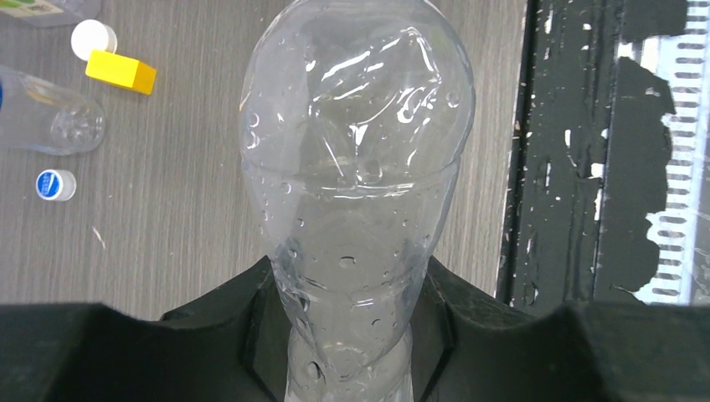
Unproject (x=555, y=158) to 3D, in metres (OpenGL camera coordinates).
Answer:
(0.161, 0.035, -0.288)

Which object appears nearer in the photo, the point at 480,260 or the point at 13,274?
the point at 480,260

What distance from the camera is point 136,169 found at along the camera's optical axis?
34.5cm

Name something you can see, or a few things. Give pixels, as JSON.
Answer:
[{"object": "slim unlabelled clear bottle", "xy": [355, 167]}]

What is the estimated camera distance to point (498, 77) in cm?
29.6

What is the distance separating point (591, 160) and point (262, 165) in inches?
11.61

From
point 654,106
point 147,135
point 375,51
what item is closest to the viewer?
point 375,51

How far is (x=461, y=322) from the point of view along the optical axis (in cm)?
6.6

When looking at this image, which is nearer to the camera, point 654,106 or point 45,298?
point 654,106

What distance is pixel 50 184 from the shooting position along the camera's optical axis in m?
0.342

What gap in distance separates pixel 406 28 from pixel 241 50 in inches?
11.90

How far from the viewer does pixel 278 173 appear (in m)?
0.072

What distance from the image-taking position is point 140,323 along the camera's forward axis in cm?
4.2

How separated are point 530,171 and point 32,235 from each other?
0.478 m

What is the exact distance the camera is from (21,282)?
36.4cm

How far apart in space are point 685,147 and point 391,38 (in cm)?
31.7

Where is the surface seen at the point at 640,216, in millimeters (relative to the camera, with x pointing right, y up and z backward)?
(220, -11, -276)

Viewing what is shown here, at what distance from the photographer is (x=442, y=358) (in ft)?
0.259
